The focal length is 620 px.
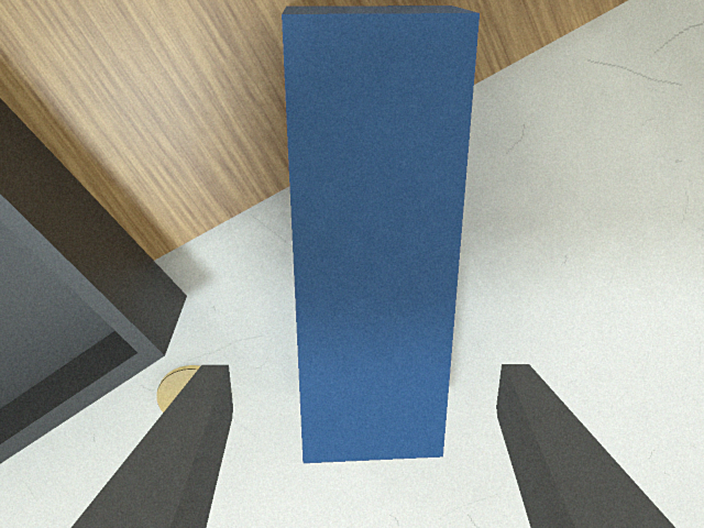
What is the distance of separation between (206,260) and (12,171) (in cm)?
5.0

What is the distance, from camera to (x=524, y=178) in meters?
0.159

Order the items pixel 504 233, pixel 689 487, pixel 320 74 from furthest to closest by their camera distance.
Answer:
pixel 689 487 → pixel 504 233 → pixel 320 74

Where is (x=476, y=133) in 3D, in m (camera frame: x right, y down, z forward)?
(0.031, -0.032, 0.153)

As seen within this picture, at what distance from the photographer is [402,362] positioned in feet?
0.487

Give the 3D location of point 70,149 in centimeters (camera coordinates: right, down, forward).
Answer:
(-6.7, -2.7, 14.7)

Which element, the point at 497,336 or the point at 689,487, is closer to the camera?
the point at 497,336

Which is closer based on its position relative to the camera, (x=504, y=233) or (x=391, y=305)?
(x=391, y=305)

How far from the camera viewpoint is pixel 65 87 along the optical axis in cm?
14.1

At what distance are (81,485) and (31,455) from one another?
0.018 m

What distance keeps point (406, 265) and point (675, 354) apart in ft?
0.336

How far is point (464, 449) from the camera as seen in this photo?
197 mm

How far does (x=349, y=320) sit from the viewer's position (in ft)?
0.468

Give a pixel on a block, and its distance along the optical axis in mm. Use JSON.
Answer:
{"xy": [376, 220], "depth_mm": 132}

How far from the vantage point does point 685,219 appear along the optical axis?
0.167m

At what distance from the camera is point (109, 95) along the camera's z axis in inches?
5.59

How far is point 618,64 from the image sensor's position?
148 millimetres

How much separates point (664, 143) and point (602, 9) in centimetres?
3.9
